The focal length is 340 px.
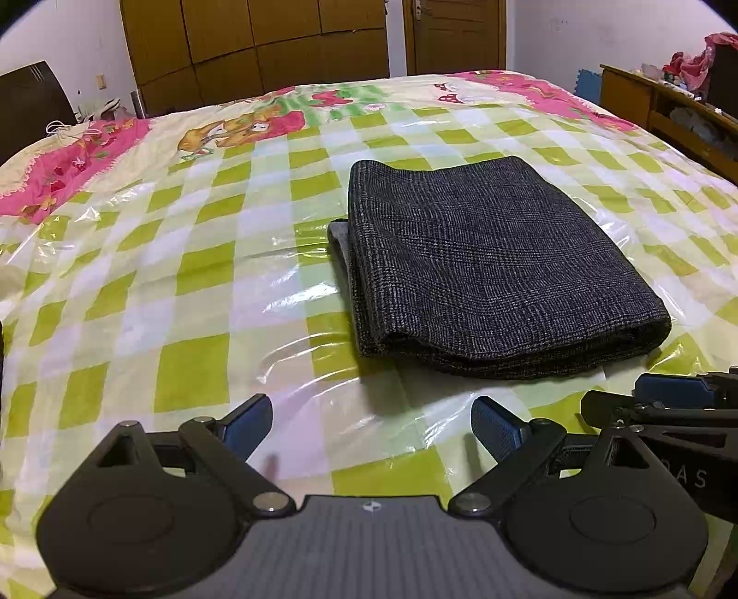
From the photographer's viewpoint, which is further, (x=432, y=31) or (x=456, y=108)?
(x=432, y=31)

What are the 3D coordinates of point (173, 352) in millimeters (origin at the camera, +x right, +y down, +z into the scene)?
(-139, 26, 214)

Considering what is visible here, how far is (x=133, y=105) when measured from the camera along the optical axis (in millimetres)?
1180

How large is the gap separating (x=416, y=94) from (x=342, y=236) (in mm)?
625

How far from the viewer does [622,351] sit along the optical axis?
17.9 centimetres

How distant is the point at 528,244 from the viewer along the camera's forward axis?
23.2 centimetres

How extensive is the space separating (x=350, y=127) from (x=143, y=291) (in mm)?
412

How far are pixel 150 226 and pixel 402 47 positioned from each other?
270.9cm

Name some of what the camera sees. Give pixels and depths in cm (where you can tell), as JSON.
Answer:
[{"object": "bed", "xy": [138, 286], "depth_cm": 26.8}, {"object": "clear plastic sheet", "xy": [294, 360]}]

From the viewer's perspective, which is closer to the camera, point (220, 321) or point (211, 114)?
point (220, 321)

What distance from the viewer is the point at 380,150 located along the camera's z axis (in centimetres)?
42.0

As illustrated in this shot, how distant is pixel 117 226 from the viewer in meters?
0.381

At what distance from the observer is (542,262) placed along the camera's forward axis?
0.731ft

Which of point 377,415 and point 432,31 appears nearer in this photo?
point 377,415

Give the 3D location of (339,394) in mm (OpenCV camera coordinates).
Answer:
(-17, 45, 192)

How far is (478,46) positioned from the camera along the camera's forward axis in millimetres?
2099

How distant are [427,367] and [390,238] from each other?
8.0 cm

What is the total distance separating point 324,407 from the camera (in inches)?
7.38
